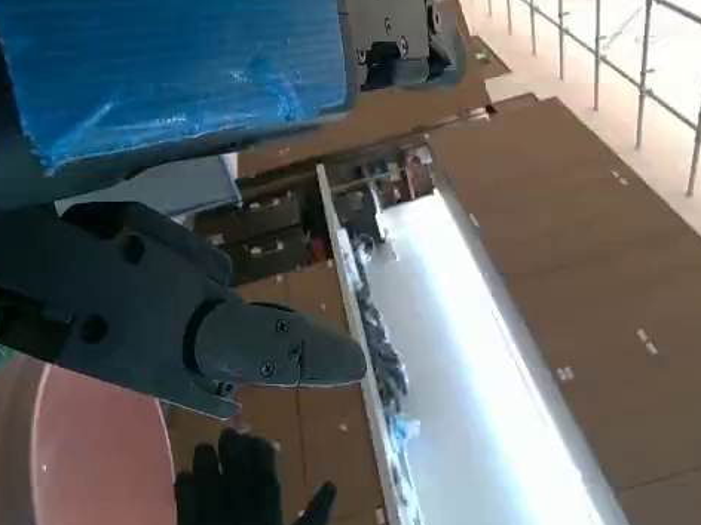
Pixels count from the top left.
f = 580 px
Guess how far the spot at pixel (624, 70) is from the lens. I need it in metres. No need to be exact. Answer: approx. 3.43 metres
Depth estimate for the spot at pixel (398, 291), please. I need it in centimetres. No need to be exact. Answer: approx. 326 centimetres
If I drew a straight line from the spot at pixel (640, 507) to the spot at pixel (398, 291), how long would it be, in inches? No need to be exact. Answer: approx. 67 inches
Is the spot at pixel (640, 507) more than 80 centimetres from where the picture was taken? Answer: yes
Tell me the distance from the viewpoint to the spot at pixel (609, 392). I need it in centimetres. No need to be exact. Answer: approx. 207 centimetres
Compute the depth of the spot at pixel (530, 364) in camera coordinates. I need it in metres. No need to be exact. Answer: approx. 2.36 metres
